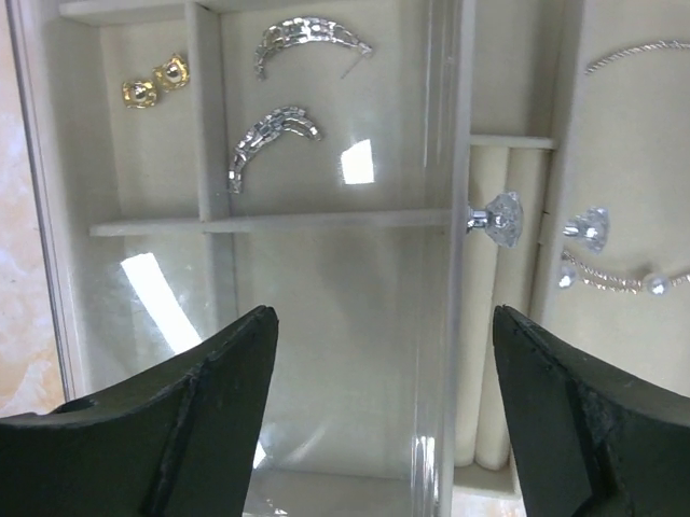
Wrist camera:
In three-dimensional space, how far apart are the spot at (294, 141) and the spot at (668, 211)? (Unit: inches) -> Approximately 7.2 in
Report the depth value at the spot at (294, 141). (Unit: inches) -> Approximately 6.8 in
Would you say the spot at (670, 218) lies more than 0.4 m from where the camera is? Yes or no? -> No
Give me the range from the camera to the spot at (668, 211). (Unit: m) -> Approximately 0.216 m
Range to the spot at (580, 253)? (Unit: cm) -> Approximately 22.8 cm
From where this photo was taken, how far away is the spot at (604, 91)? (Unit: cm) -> Approximately 21.1 cm
